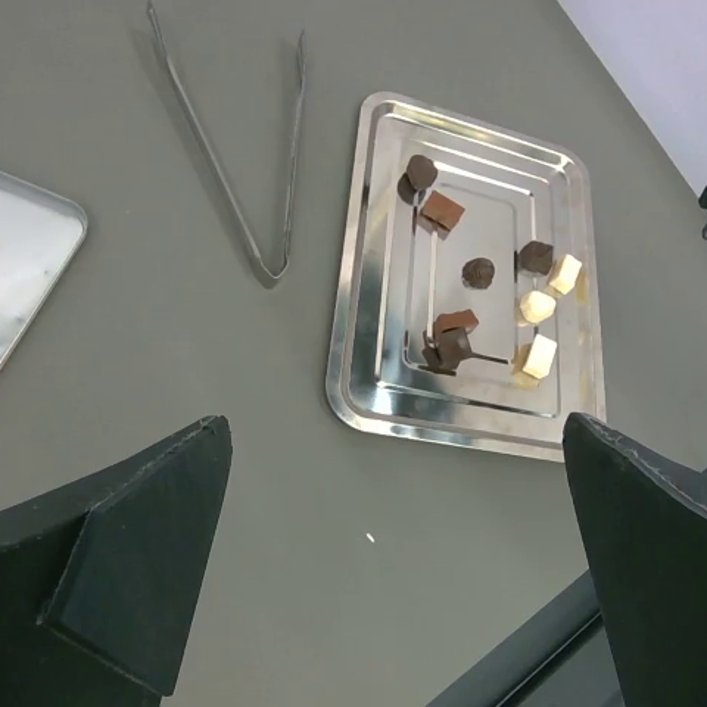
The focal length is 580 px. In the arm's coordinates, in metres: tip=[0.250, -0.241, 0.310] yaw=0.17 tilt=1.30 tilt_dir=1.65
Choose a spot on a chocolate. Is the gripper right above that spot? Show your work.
Chocolate: at (477, 271)
Spot straight below the gripper: (264, 541)
Error right in the image ≈ 0.169 m
Error up in the image ≈ 0.244 m
Image right, in the arm's axes = (cos(yaw), sin(yaw)) = (cos(0.17), sin(0.17)) = (0.986, 0.169)
Image up, in the arm's axes = (-sin(yaw), cos(yaw)) = (-0.169, 0.986)
Move = error right · image right + error up · image up = 0.169 · (0.986, 0.169) + 0.244 · (-0.169, 0.986) = (0.125, 0.269) m
Goal = tip + move = (0.250, -0.241) + (0.125, 0.269) = (0.375, 0.028) m
Distance to move = √(0.125² + 0.269²) = 0.297 m
Lined up (within 0.02 m)? 0.297 ≥ 0.02, so no
